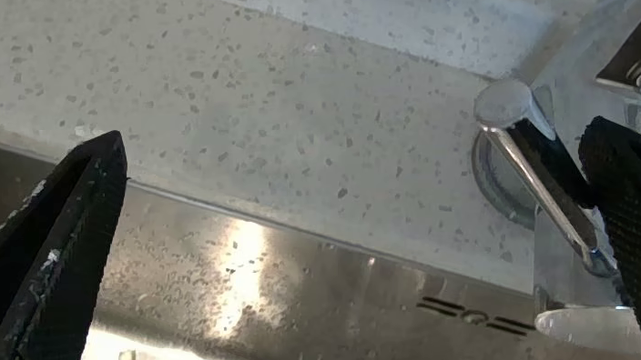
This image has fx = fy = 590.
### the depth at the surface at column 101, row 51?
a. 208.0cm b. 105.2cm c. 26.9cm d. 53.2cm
c

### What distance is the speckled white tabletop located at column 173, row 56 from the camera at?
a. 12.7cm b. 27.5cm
b

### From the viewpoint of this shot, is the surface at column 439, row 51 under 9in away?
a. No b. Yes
a

